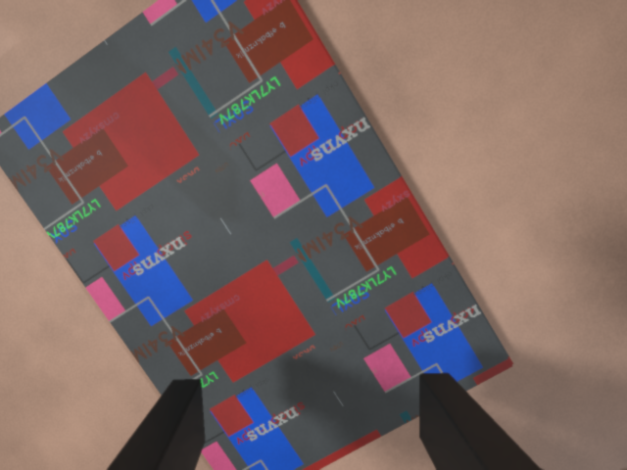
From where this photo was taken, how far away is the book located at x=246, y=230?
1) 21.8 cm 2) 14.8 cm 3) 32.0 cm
2) 14.8 cm
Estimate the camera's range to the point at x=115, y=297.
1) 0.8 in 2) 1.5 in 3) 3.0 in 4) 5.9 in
4) 5.9 in
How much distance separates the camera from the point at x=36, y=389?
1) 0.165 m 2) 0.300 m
1) 0.165 m
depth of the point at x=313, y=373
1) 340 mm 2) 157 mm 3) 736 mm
2) 157 mm
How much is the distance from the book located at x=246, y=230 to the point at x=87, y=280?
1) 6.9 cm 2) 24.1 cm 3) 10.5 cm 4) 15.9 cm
1) 6.9 cm
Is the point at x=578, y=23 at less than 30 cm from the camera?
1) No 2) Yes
2) Yes
